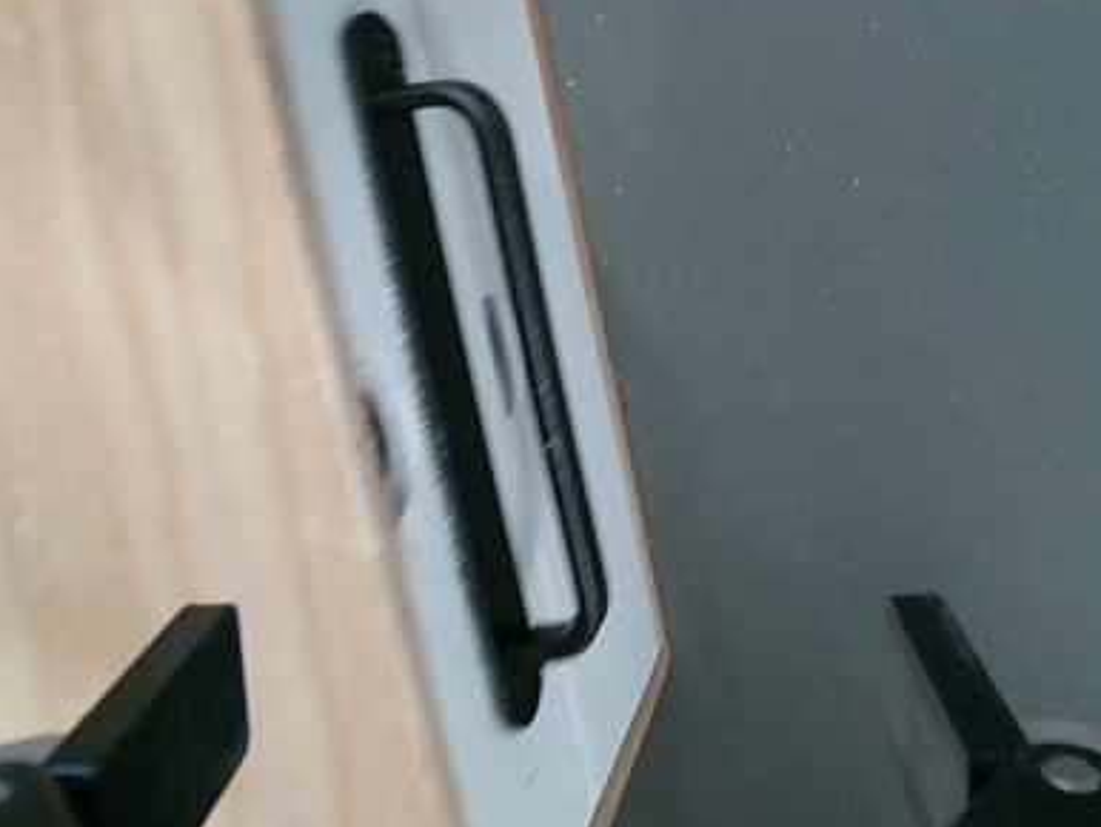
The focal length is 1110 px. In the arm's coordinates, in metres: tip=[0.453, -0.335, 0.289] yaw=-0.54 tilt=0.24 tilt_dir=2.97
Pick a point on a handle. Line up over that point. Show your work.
Handle: at (392, 98)
Going straight down, the gripper lands at: (775, 281)
Error right in the picture ~ -0.081 m
Error up in the picture ~ 0.081 m
Picture right, in the arm's axes = (cos(yaw), sin(yaw)) = (cos(-0.54), sin(-0.54)) = (0.858, -0.514)
Picture up, in the arm's axes = (-sin(yaw), cos(yaw)) = (0.514, 0.858)
Move = error right * picture right + error up * picture up = -0.081 * (0.858, -0.514) + 0.081 * (0.514, 0.858) = (-0.028, 0.111) m
Goal = tip + move = (0.453, -0.335) + (-0.028, 0.111) = (0.425, -0.224) m
Length of the move = sqrt((-0.028)**2 + 0.111**2) = 0.114 m
Lined up before the move (within 0.02 m)? 0.114 >= 0.02, so no
